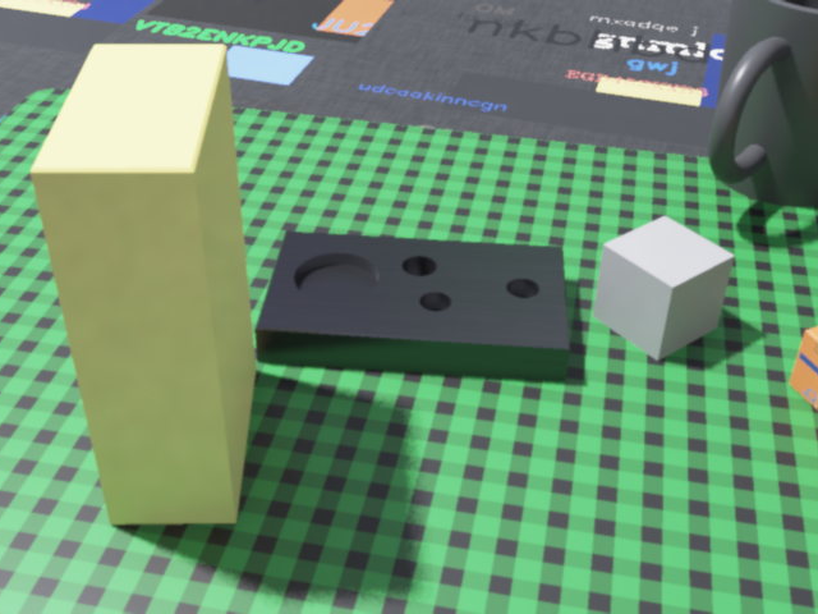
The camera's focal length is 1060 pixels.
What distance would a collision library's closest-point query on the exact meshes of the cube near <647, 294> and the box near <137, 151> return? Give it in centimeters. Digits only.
13
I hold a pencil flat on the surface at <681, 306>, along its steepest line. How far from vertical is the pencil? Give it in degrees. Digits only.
0
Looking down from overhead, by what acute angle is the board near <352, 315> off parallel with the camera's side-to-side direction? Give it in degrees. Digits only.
5
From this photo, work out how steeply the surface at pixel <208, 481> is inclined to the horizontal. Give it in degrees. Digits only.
90
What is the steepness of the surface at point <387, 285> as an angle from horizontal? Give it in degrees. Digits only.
0
